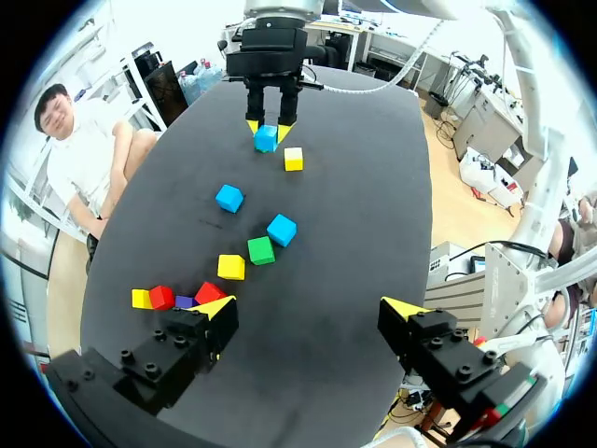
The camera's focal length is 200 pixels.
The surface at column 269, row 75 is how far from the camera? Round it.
15cm
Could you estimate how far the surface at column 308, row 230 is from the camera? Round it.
30cm
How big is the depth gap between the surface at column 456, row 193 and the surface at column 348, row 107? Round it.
84cm
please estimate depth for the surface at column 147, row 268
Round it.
26cm
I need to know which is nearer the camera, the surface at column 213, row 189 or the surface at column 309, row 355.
The surface at column 309, row 355
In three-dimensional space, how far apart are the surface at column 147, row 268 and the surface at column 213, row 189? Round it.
19cm
